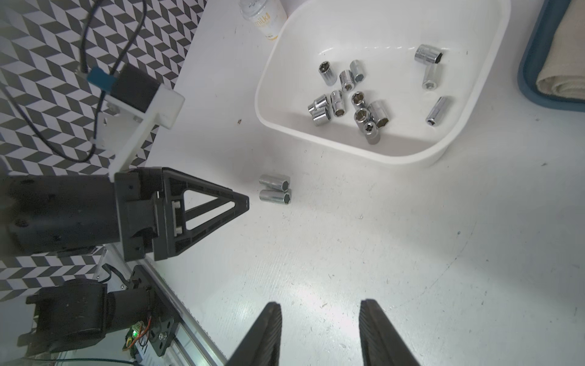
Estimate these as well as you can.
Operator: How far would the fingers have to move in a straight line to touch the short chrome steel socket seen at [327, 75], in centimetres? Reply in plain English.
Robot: From the fingertips, the distance to the short chrome steel socket seen at [327, 75] comes to 26.5 cm.
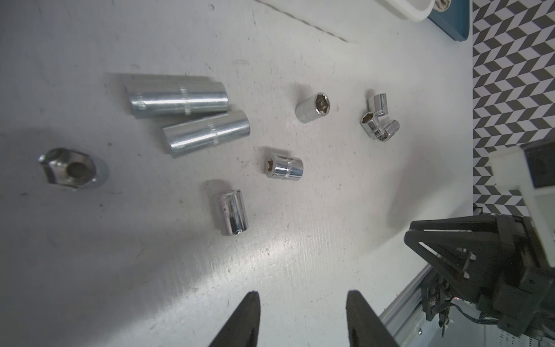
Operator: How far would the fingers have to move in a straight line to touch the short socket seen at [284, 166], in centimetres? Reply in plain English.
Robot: From the fingertips, the distance to the short socket seen at [284, 166] comes to 7.6 cm.
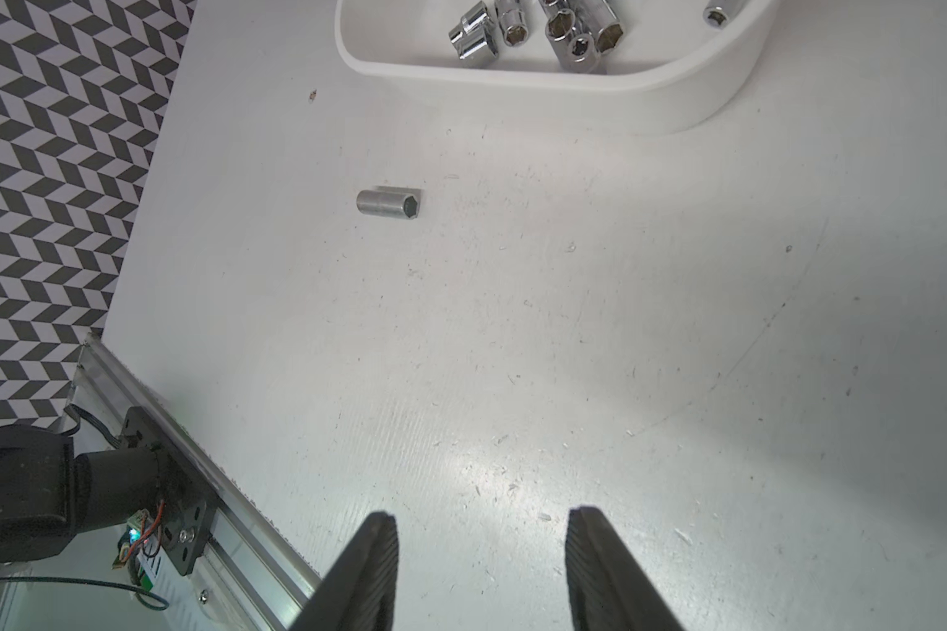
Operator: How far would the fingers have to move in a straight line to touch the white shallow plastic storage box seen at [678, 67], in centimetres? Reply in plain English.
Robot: From the fingertips, the distance to the white shallow plastic storage box seen at [678, 67] comes to 15.0 cm.
